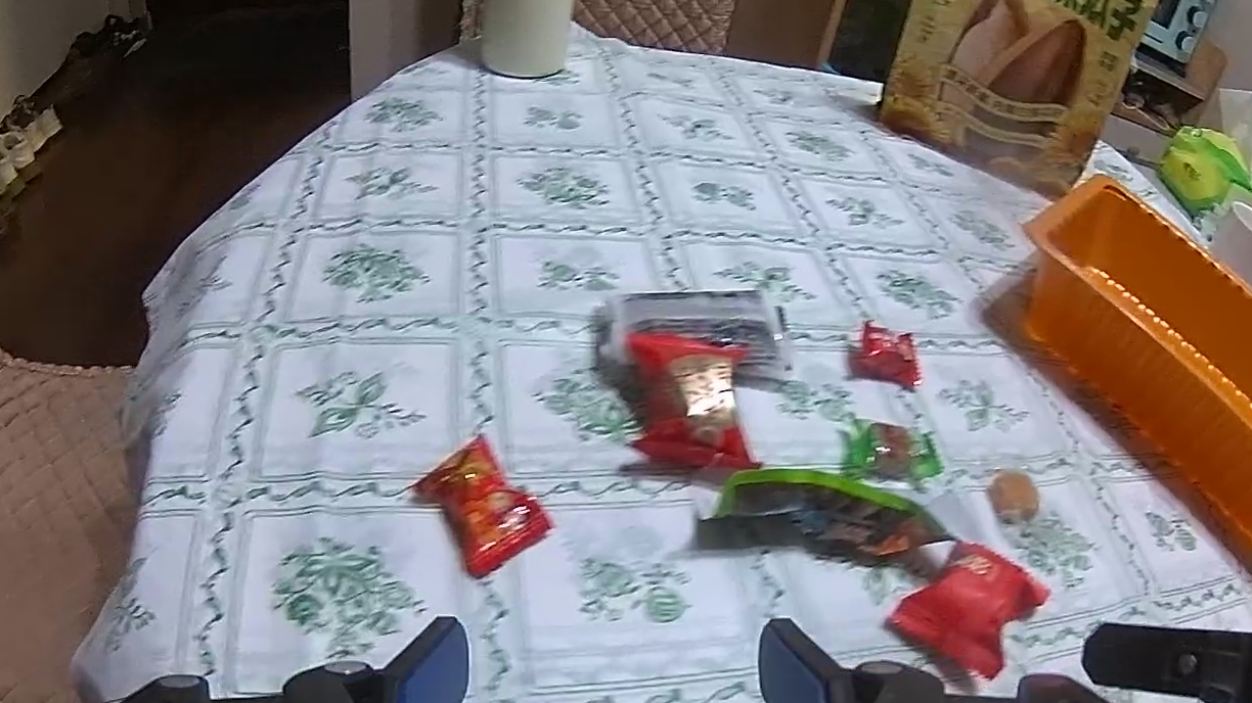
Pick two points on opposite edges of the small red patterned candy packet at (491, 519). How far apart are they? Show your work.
Real size ≈ 4.4 cm
Opposite edges: (448, 457), (515, 554)
Size in pixels = sqrt((515 - 448)^2 + (554 - 457)^2) = 118 px
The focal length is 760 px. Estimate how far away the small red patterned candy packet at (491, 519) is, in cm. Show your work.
Distance from the camera = focal length * real size / size in pixels = 760 * 4.4 / 118 = 28.3 cm
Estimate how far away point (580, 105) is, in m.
0.505
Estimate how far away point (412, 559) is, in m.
0.265
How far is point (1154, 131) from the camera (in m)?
1.158
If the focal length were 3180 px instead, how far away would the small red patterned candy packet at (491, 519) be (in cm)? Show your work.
Distance from the camera = focal length * real size / size in pixels = 3180 * 4.4 / 118 = 118.6 cm
